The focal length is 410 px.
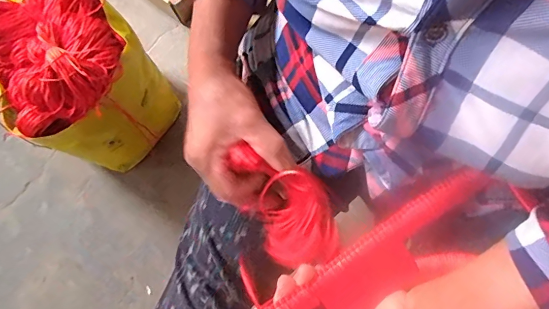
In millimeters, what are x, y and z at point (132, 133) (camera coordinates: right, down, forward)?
(-246, -36, 696)

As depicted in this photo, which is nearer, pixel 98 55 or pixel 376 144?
pixel 376 144

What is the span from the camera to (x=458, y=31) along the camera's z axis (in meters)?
0.240

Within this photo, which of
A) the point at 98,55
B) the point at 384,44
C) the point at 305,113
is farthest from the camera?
the point at 98,55

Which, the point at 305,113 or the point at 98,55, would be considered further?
the point at 98,55

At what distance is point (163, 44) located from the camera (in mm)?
866

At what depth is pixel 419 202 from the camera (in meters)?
0.334

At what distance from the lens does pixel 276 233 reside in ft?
1.307

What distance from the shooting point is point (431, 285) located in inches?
12.36

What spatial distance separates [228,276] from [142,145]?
1.263 feet

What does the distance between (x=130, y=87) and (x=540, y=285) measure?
57.8cm

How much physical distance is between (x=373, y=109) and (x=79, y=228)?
0.674 meters

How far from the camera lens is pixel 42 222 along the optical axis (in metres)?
0.798

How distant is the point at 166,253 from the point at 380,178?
1.757ft

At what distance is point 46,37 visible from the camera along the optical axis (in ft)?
1.814

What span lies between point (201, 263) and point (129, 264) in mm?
356

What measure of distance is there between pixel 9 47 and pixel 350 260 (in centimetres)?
57.9

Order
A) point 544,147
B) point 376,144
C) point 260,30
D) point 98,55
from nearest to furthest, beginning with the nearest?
point 544,147 → point 376,144 → point 260,30 → point 98,55

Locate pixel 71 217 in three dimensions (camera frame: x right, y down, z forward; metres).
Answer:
(-0.400, 0.124, 0.791)

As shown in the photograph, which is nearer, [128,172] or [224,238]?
[224,238]

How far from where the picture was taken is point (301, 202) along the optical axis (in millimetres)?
374

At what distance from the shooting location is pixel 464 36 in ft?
0.786

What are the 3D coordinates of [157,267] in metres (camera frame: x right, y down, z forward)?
(-0.223, 0.215, 0.770)
